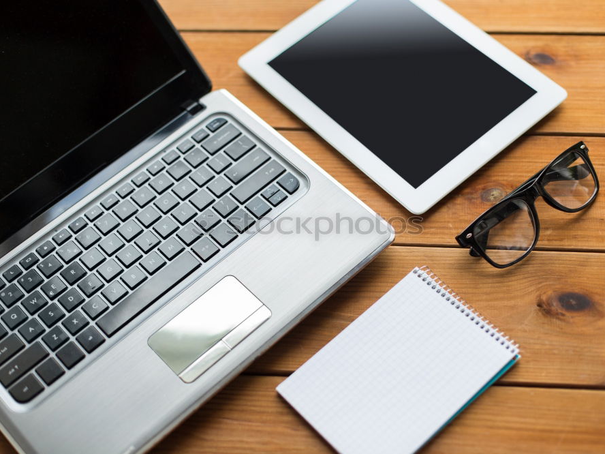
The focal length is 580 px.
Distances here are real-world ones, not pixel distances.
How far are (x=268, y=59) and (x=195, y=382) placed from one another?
0.43m

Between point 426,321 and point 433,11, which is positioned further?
point 433,11

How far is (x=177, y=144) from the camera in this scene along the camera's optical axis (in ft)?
2.21

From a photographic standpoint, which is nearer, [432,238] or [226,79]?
[432,238]

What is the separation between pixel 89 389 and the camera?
0.56 meters

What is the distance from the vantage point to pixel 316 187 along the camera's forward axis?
64cm

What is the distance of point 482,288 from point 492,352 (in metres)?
0.08

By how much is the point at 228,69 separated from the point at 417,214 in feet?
1.10

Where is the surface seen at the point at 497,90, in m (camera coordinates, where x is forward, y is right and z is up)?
(0.71, 0.24, 0.17)

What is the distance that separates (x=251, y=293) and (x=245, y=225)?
0.25ft

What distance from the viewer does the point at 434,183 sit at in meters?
0.66

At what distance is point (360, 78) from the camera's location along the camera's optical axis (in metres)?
0.74

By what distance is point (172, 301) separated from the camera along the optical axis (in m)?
0.60

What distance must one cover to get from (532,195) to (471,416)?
0.83 ft

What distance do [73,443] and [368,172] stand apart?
16.4 inches

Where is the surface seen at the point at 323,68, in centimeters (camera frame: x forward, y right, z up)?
(75, 3, 20)

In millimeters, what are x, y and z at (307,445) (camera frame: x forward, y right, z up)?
(580, 5, -217)

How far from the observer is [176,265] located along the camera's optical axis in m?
0.61

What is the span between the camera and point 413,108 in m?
0.70

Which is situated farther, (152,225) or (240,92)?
(240,92)

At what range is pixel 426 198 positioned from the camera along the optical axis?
2.16 ft
